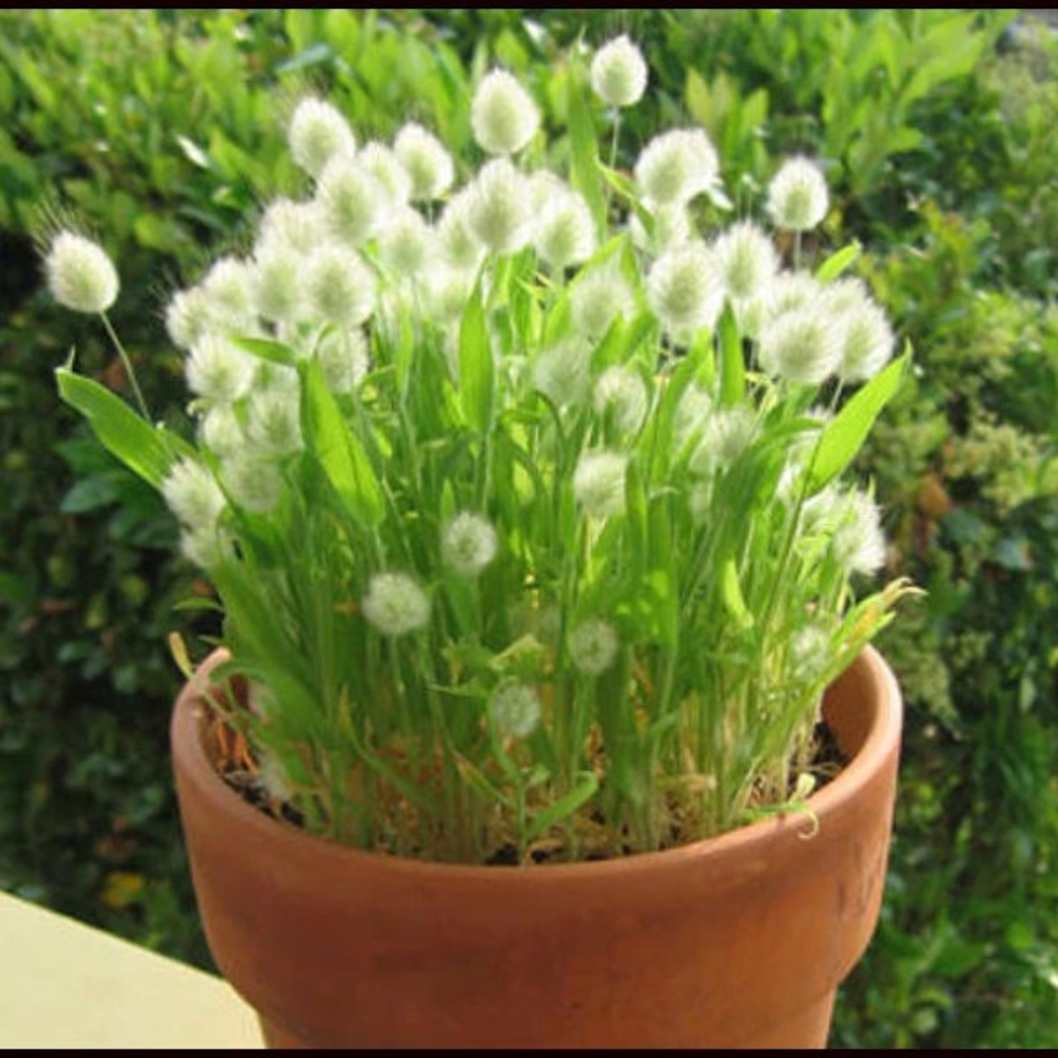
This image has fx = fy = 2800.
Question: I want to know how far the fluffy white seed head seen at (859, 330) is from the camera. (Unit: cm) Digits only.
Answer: 79.7

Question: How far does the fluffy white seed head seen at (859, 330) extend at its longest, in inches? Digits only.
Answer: 1.1

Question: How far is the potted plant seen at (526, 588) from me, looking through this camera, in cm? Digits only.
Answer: 80.5

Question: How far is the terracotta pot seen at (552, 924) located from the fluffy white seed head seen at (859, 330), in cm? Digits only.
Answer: 18.9

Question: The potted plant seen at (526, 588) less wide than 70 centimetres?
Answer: yes

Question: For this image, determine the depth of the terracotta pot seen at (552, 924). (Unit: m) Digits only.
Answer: 0.761

